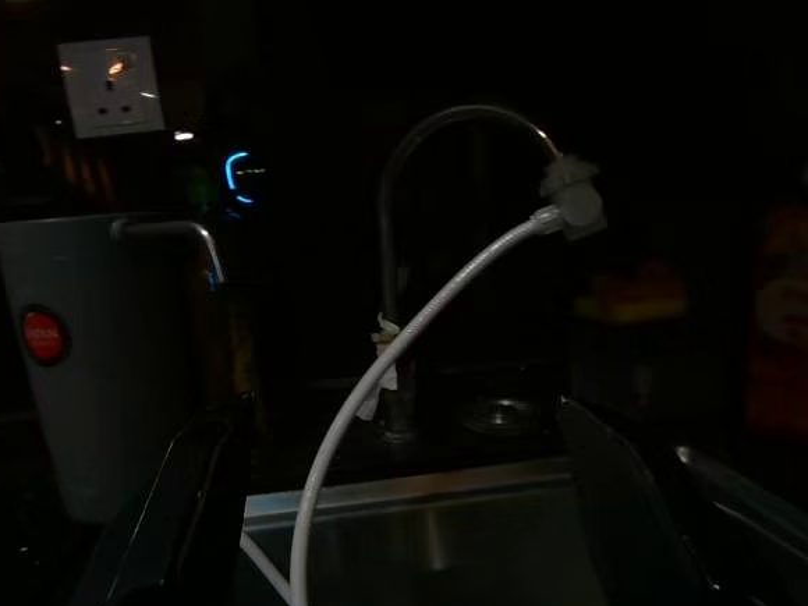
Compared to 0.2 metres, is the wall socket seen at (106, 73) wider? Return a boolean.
False
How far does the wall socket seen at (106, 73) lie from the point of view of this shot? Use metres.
0.508 metres
